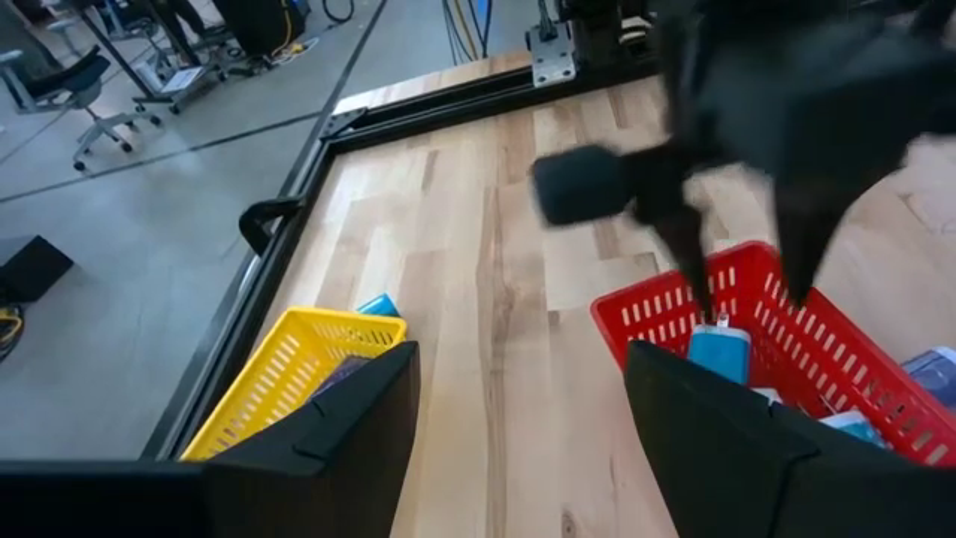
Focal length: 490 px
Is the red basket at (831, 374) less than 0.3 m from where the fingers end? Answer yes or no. yes
